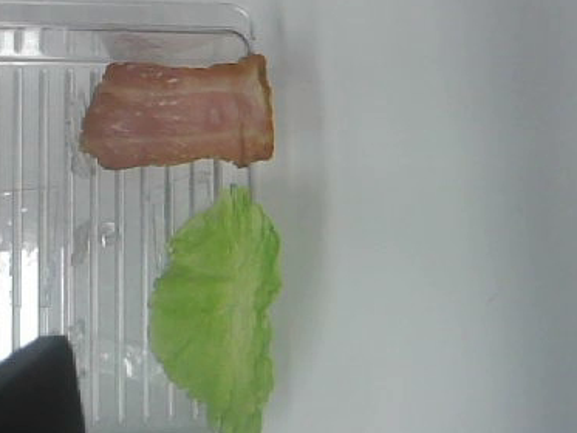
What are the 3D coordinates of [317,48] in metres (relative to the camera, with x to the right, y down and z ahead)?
(0.014, -0.081, 0.369)

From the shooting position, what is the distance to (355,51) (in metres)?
0.37

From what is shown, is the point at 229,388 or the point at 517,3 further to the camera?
the point at 517,3

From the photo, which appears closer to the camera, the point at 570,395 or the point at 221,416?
the point at 221,416

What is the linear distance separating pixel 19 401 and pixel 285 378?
10.76 inches

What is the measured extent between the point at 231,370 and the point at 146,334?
0.159 feet

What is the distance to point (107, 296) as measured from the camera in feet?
1.20

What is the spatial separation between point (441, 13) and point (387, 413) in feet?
0.65

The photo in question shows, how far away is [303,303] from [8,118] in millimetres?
158

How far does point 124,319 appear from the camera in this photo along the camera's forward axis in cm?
36.7

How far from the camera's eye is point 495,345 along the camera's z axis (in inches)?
14.85

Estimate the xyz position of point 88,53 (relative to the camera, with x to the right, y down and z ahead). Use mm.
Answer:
(-90, -75, 361)

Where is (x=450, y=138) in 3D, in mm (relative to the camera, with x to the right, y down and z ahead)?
(80, -38, 373)

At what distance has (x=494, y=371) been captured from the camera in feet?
1.24

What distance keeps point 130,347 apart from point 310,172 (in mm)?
115

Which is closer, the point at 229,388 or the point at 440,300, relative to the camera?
the point at 229,388

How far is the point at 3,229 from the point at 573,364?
0.909 feet

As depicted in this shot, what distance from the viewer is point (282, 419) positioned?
37.2 centimetres

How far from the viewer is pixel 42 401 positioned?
0.11 metres

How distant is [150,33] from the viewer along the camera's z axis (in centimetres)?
32.2

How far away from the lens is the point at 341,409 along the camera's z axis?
0.37m
